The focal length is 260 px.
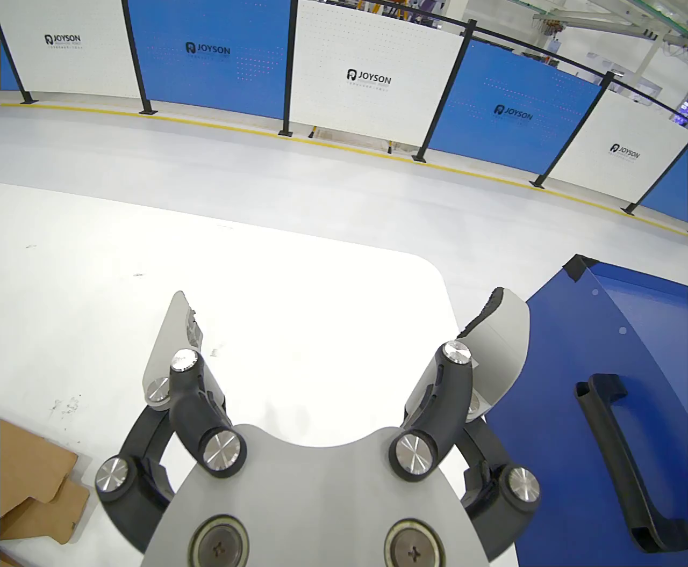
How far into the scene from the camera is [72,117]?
214.8 cm

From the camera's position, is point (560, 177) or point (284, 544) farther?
point (560, 177)

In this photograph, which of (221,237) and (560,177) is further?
(560,177)

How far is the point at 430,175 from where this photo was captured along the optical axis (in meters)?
2.468

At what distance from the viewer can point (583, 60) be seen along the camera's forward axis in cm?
307.9

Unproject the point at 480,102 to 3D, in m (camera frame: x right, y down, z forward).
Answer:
(1.517, -1.703, 2.387)

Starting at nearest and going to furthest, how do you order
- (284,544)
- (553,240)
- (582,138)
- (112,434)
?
1. (284,544)
2. (112,434)
3. (553,240)
4. (582,138)

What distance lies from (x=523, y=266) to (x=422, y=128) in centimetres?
176.3

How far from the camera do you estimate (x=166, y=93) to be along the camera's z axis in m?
2.416

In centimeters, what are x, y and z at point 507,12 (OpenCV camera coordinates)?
(242.2, -350.7, 298.9)

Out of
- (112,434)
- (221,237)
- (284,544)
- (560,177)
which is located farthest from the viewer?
(560,177)

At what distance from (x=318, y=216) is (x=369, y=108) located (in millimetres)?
1561

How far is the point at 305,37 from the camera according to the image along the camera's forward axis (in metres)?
2.081

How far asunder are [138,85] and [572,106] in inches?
168.65

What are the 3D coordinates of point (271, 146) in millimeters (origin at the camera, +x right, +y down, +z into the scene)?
(-507, -1156, 2301)

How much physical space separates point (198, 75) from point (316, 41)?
1.126 meters

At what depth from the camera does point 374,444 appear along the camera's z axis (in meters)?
0.061

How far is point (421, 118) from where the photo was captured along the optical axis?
2.525m

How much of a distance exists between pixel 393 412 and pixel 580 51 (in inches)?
215.71

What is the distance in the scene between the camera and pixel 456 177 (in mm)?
2534

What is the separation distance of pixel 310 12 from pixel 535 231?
8.446 ft

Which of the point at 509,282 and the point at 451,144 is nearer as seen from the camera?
the point at 509,282

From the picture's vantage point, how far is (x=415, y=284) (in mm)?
387
